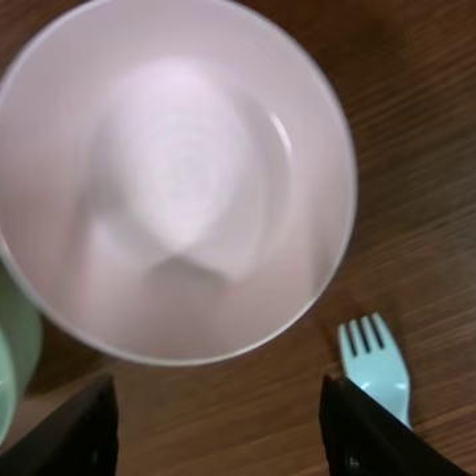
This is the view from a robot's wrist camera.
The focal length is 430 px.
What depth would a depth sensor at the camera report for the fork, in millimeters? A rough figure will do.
about 192 millimetres

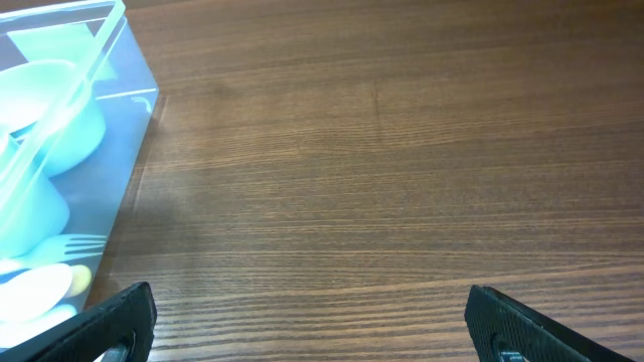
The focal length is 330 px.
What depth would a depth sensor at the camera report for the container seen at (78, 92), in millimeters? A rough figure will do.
about 231 millimetres

